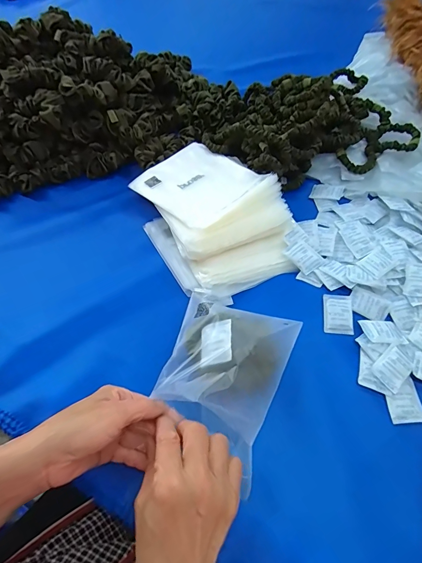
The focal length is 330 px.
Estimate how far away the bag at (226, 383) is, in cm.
32.2
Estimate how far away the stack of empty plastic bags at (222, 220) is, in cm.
47.4
